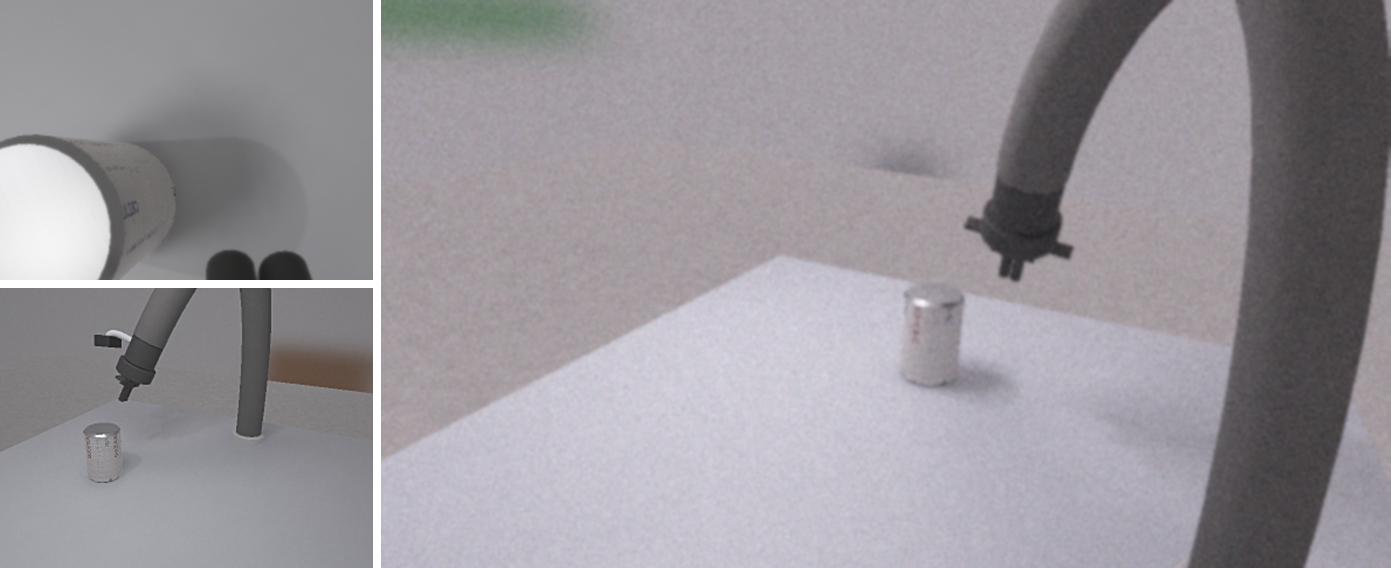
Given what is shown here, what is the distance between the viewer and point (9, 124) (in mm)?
282

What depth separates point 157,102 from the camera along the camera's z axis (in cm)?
26.5

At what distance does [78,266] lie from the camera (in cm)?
15.5

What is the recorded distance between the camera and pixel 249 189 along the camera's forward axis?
0.254 metres

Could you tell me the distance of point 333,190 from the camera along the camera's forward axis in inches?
9.66

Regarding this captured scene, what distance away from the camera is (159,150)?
26.4 cm

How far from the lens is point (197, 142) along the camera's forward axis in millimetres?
260

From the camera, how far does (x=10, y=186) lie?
16.1 cm

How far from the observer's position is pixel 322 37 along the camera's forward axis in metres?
0.250
